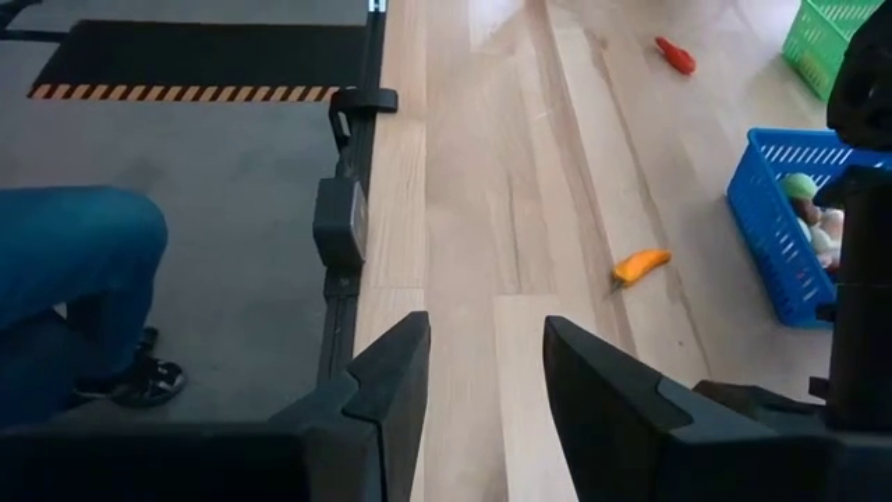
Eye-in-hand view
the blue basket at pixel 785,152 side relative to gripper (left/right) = right
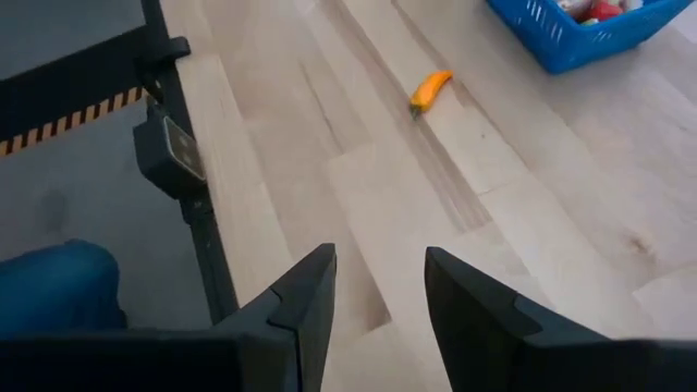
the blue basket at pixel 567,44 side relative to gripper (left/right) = right
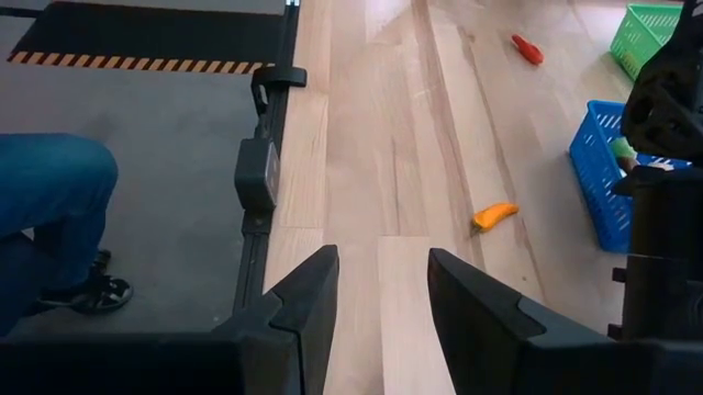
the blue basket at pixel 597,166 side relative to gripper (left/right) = right
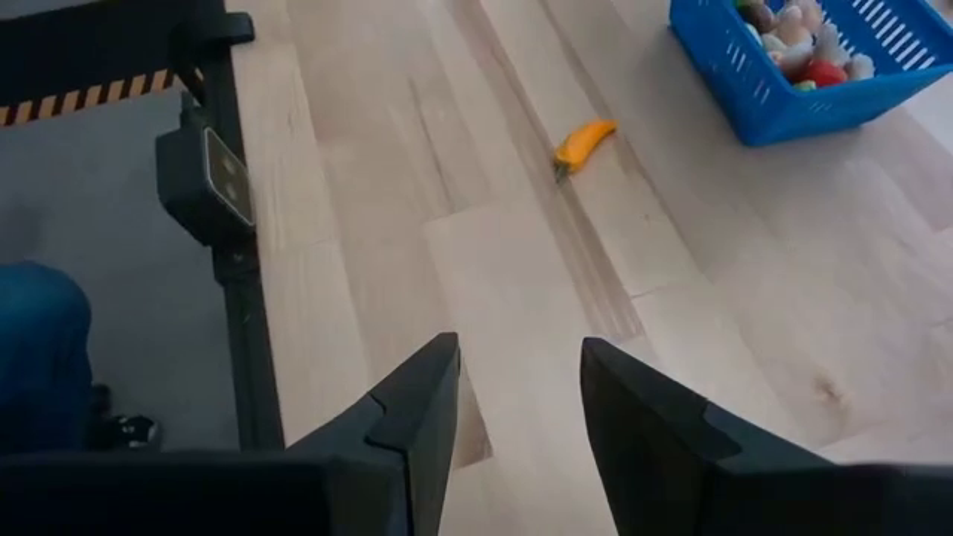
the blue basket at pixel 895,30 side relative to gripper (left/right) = right
